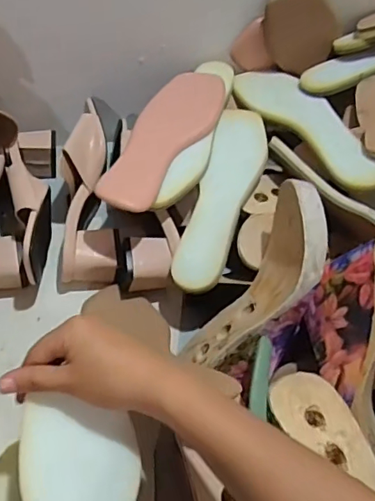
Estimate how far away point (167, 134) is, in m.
0.565
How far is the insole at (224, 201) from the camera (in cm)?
54.7
